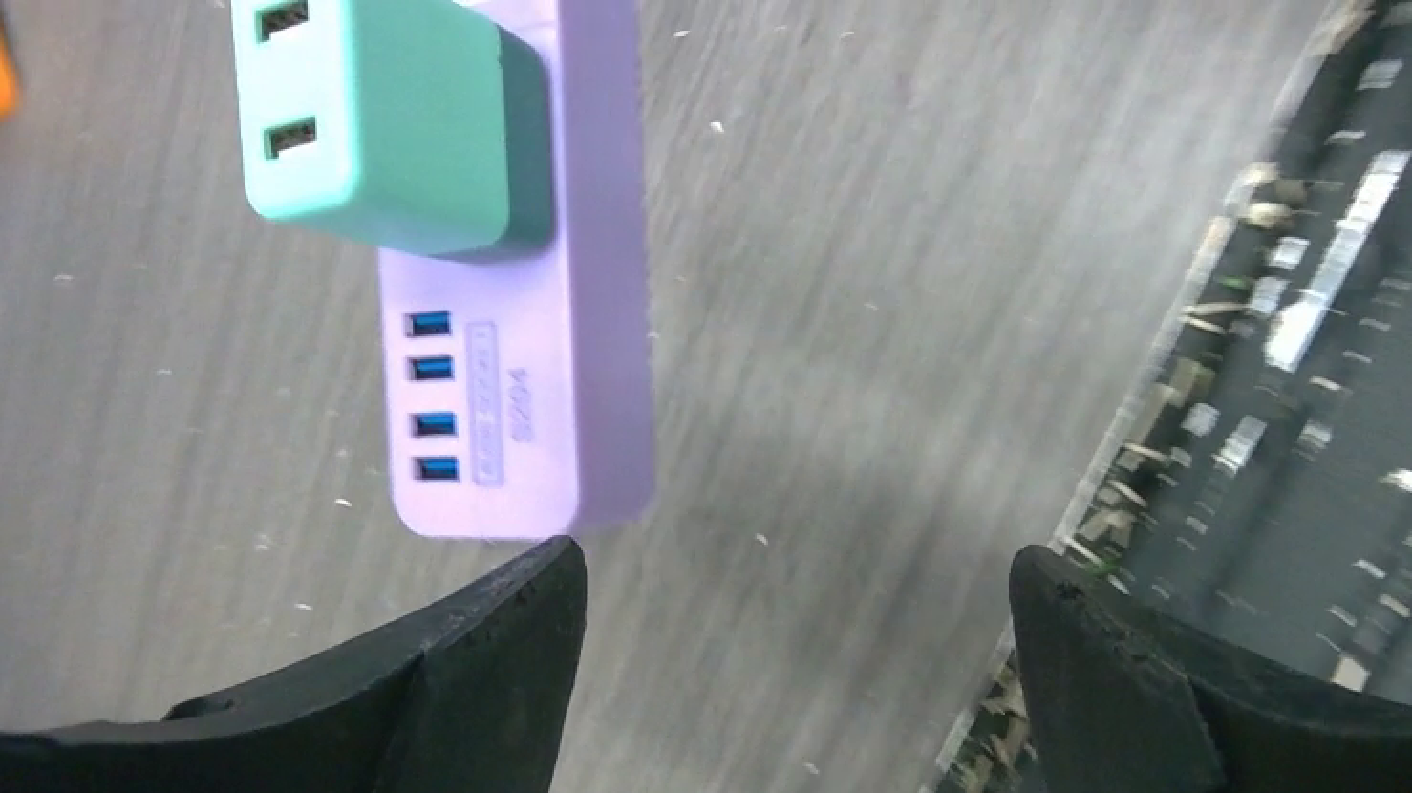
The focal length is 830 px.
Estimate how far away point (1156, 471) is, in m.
0.157
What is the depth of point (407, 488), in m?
0.179
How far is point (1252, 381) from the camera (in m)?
0.150
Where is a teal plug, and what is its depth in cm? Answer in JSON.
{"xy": [390, 104], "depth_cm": 12.7}
